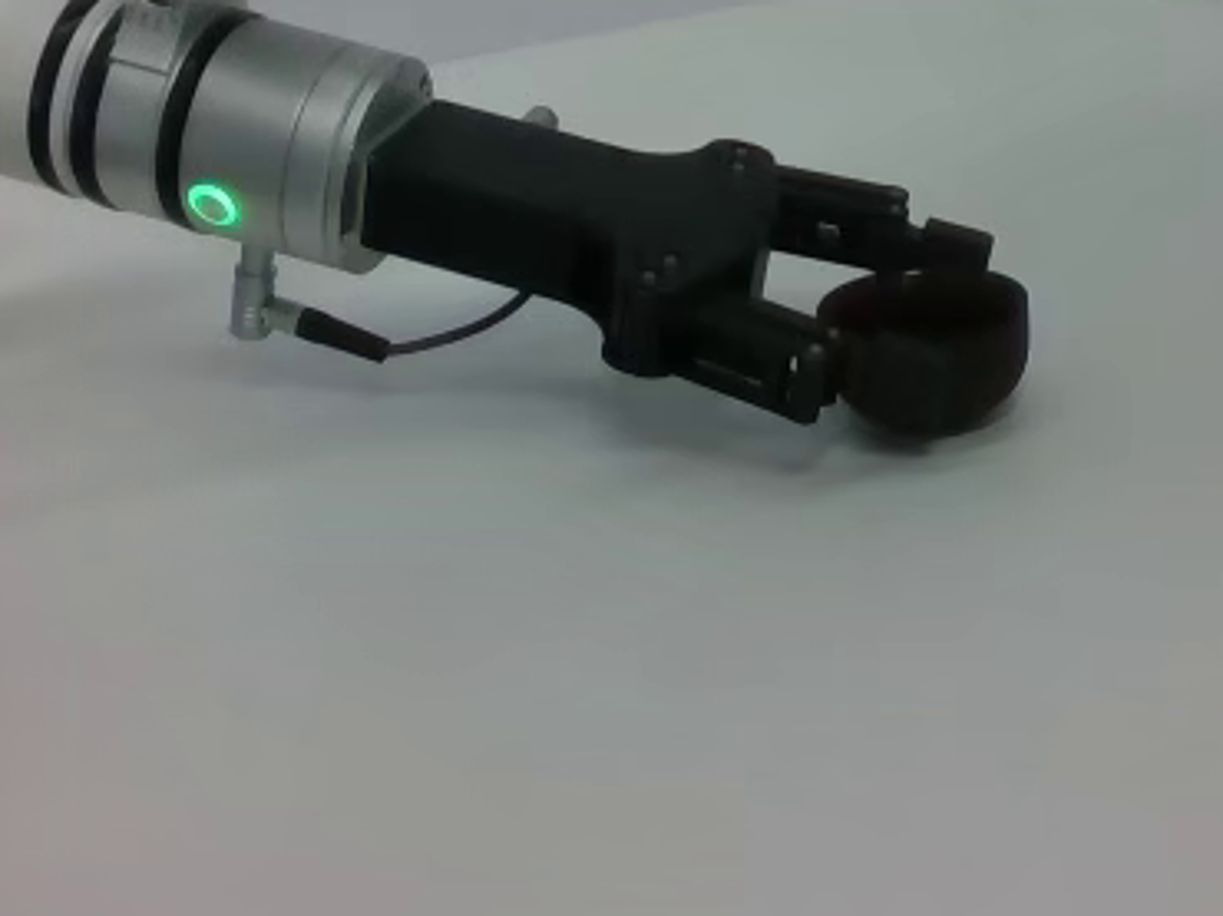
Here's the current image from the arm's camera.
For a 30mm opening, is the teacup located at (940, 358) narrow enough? No
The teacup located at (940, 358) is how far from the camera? Approximately 18.2in
